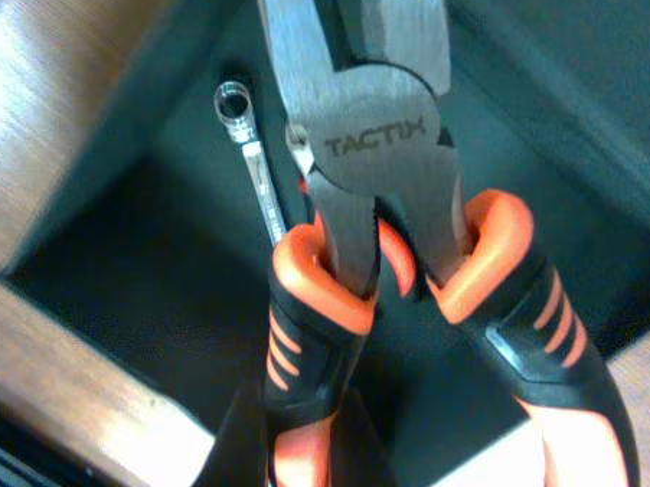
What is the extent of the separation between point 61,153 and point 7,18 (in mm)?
68

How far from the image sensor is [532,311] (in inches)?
3.16

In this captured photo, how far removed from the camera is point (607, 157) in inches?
5.82

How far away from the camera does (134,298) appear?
0.217 metres

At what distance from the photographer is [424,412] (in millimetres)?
241

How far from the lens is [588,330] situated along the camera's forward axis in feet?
0.637

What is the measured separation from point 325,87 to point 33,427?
34.4 cm

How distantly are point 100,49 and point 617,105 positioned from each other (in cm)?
21.9

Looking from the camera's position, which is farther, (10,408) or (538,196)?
(10,408)

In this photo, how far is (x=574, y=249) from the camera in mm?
238

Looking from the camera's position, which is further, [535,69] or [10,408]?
[10,408]

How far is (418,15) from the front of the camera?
0.247 ft

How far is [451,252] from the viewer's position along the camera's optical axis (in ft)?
0.271

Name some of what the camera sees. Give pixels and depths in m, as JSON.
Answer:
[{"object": "spanner", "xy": [252, 169], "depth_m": 0.232}, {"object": "pliers", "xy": [375, 140], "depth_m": 0.079}]

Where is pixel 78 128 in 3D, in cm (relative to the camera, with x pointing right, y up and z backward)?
(-12.9, 6.0, -23.5)

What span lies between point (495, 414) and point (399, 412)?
0.068 m

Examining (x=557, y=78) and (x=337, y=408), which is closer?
(x=337, y=408)

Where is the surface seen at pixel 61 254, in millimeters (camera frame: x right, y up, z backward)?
(-118, -5, -203)
